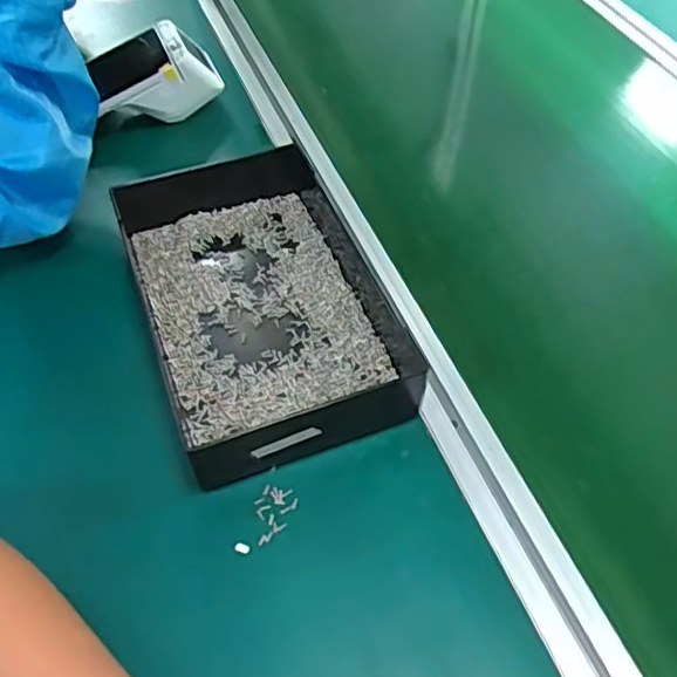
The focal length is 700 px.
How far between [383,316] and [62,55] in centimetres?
31.4

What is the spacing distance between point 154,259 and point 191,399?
0.14 metres

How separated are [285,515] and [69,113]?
0.35 metres

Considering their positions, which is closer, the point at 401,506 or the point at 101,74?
the point at 401,506

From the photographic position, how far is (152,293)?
0.55 metres

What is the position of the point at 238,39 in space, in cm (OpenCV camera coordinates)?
(-11.4, -34.1, 79.7)

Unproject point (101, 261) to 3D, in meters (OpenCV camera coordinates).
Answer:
(-0.203, -0.066, 0.601)

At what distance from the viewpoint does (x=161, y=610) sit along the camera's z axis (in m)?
0.41

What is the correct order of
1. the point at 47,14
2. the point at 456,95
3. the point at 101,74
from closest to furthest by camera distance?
the point at 47,14 → the point at 101,74 → the point at 456,95

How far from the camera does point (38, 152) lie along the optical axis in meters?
0.51

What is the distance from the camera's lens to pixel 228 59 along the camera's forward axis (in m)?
0.73

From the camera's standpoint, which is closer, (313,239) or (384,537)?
(384,537)

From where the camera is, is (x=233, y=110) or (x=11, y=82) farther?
(x=233, y=110)

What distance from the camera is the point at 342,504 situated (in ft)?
1.47

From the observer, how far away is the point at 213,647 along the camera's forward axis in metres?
0.40

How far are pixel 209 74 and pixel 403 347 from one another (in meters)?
0.35

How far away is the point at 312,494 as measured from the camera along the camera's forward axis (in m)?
0.45

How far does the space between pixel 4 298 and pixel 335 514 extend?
32.9 centimetres

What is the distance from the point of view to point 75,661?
0.32 m

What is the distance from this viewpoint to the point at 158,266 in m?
0.56

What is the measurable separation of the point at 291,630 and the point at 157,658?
0.08 metres

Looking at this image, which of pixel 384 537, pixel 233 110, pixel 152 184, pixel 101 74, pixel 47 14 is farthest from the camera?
pixel 101 74

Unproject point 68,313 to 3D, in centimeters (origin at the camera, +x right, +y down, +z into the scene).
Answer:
(-21.6, -2.0, 56.0)
